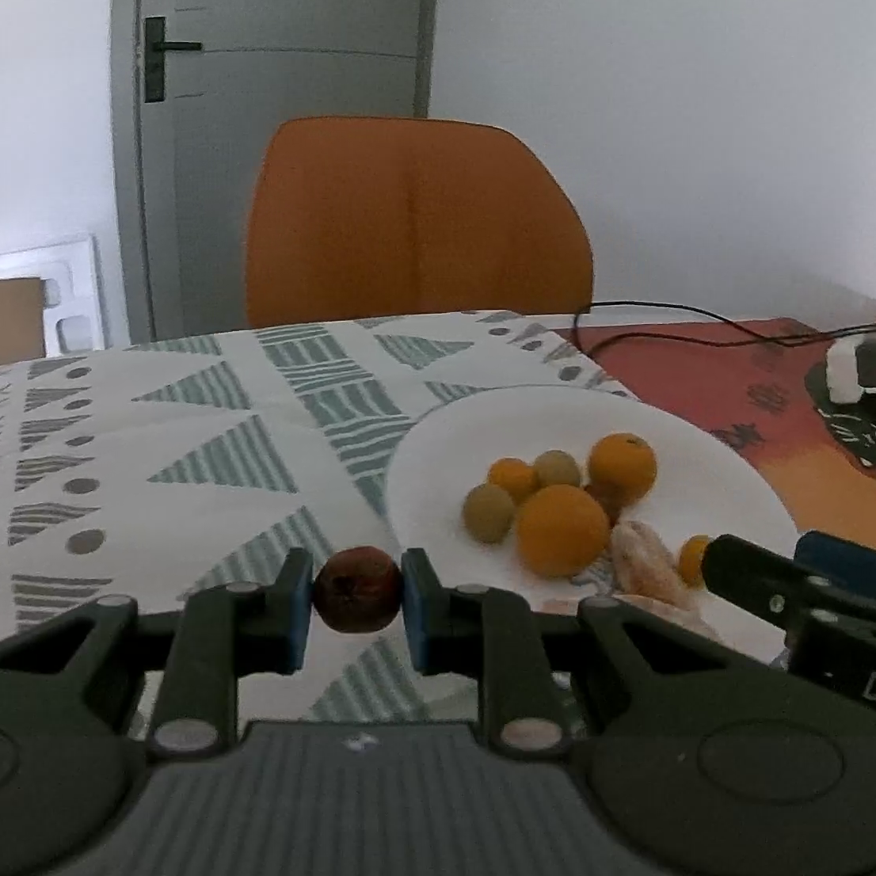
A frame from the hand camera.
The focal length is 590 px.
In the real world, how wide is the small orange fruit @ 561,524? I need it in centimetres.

4.2 cm.

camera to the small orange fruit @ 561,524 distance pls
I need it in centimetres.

24.2 cm.

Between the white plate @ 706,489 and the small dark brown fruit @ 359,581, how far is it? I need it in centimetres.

24.0 cm.

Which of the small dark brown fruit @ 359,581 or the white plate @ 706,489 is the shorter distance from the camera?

The small dark brown fruit.

